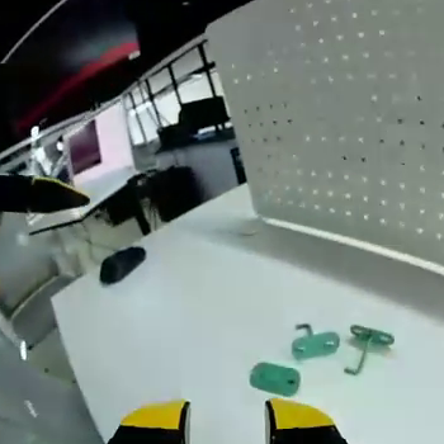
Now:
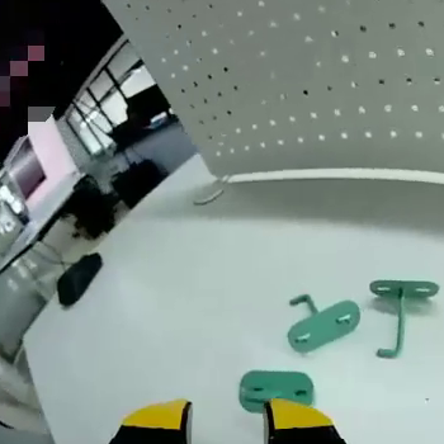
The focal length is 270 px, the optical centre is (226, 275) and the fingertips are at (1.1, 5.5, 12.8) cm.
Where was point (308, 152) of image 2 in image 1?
[334, 221]
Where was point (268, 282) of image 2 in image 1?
[277, 308]
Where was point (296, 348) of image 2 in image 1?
[294, 354]
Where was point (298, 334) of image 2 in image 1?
[298, 345]
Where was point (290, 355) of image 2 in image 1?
[288, 358]
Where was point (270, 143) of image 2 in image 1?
[309, 206]
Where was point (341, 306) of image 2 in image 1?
[328, 335]
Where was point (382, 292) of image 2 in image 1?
[357, 333]
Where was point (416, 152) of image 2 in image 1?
[424, 245]
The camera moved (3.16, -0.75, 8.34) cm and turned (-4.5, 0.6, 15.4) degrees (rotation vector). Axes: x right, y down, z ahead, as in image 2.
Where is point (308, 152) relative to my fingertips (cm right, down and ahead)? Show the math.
In image 1: (334, 221)
Lens distortion: too large to triangulate
Estimated depth ≈ 26.3 cm
Right of the camera ≈ 9.0 cm
Down from the camera ≈ -13.5 cm
From the fingertips = (right, down, depth) − fingertips = (9.0, -13.5, 26.3) − (1.1, 5.5, 12.8) = (7.9, -19.0, 13.5) cm
Between the fingers? no
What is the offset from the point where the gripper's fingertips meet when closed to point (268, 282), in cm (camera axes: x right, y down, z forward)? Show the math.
In image 1: (277, 308)
Lens distortion: too large to triangulate
Estimated depth ≈ 20.6 cm
Right of the camera = (x − centre x) × depth / focal length = (268 − 226) × 20.6 / 270 = 3.2 cm
Down from the camera = (y − centre y) × depth / focal length = (282 − 275) × 20.6 / 270 = 0.5 cm
From the fingertips = (right, down, depth) − fingertips = (3.2, 0.5, 20.6) − (1.1, 5.5, 12.8) = (2.1, -5.0, 7.8) cm
Between the fingers? no
